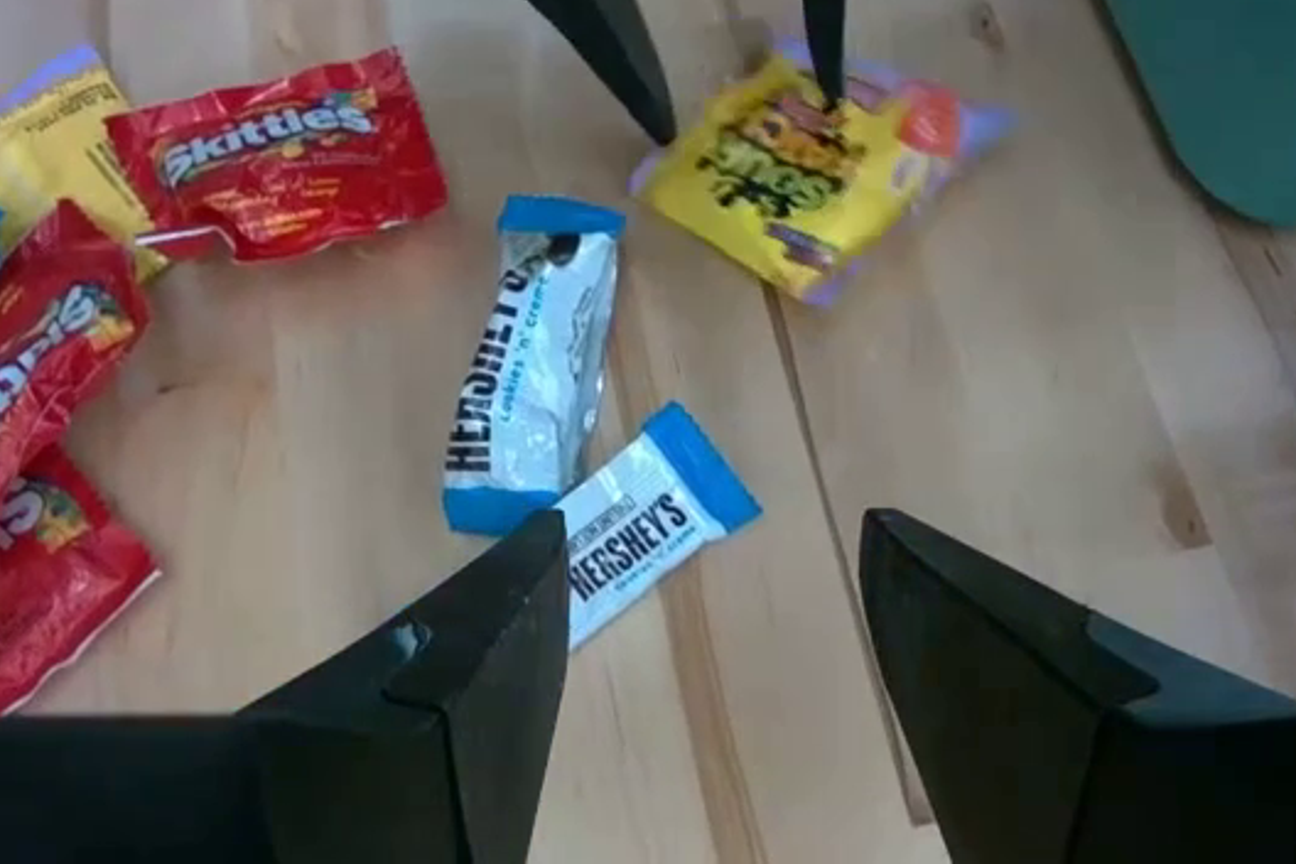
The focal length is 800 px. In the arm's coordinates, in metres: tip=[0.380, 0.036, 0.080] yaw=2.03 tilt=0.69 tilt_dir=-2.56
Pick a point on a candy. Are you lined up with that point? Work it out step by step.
Candy: pixel (526, 413)
Spot straight below the gripper: (744, 611)
Gap right in the picture: about -0.050 m
Gap up in the picture: about 0.044 m
Picture right, in the arm's axes = (cos(yaw), sin(yaw)) = (cos(2.03), sin(2.03)) = (-0.443, 0.896)
Picture up, in the arm's axes = (-sin(yaw), cos(yaw)) = (-0.896, -0.443)
Move = gap right * picture right + gap up * picture up = -0.050 * (-0.443, 0.896) + 0.044 * (-0.896, -0.443) = (-0.017, -0.064) m
Target = tip + move = (0.380, 0.036) + (-0.017, -0.064) = (0.363, -0.028) m
Distance to move = sqrt((-0.017)^2 + (-0.064)^2) = 0.066 m
Lined up (within 0.02 m)? 0.066 >= 0.02, so no
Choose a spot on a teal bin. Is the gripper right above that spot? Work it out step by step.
Teal bin: pixel (1294, 67)
Spot straight below the gripper: (744, 611)
Gap right in the picture: about 0.115 m
Gap up in the picture: about 0.102 m
Picture right, in the arm's axes = (cos(yaw), sin(yaw)) = (cos(2.03), sin(2.03)) = (-0.443, 0.896)
Picture up, in the arm's axes = (-sin(yaw), cos(yaw)) = (-0.896, -0.443)
Move = gap right * picture right + gap up * picture up = 0.115 * (-0.443, 0.896) + 0.102 * (-0.896, -0.443) = (-0.142, 0.058) m
Target = tip + move = (0.380, 0.036) + (-0.142, 0.058) = (0.238, 0.094) m
Distance to move = sqrt((-0.142)^2 + 0.058^2) = 0.153 m
Lined up (within 0.02 m)? 0.153 >= 0.02, so no
